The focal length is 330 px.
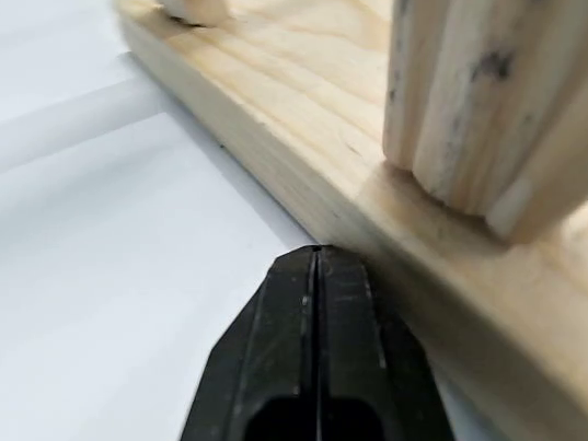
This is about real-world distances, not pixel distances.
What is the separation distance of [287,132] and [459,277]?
0.059 m

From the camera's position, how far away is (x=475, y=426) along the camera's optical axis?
7.3cm

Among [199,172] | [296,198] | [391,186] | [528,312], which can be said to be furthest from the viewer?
[199,172]

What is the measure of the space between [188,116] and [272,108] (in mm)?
87

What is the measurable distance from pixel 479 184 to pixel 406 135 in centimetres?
1.8

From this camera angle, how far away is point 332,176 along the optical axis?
0.081 m

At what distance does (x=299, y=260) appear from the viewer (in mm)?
78

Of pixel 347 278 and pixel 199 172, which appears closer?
pixel 347 278

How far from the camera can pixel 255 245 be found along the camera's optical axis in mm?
116

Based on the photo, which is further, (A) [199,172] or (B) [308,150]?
(A) [199,172]

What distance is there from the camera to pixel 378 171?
81 mm

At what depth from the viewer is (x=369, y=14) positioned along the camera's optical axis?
0.142 m

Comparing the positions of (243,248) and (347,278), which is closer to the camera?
(347,278)

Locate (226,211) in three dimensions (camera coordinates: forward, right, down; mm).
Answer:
(128, -26, -3)

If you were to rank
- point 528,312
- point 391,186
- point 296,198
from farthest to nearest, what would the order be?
point 296,198
point 391,186
point 528,312

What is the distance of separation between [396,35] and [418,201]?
1.32 inches

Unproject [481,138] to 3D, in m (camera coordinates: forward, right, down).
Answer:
(0.057, 0.033, -0.014)

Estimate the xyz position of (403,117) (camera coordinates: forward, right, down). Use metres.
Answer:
(0.068, 0.023, -0.021)

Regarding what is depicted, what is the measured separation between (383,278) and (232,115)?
0.074m

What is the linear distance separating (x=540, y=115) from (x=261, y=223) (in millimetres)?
90

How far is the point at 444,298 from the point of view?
0.063 m

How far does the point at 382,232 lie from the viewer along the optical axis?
2.78 inches

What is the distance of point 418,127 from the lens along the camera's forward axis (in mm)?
67
